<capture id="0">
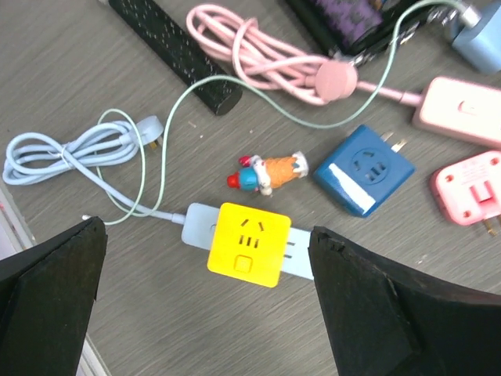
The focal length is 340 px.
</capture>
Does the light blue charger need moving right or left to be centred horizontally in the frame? left
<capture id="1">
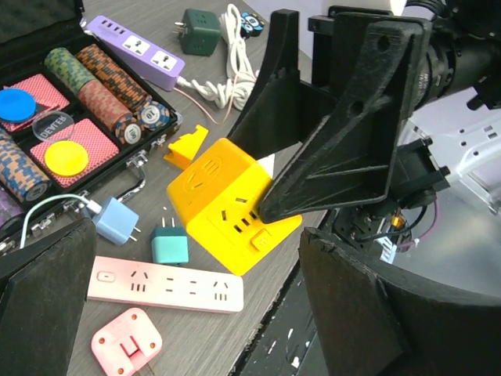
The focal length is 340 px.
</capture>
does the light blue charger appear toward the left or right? left
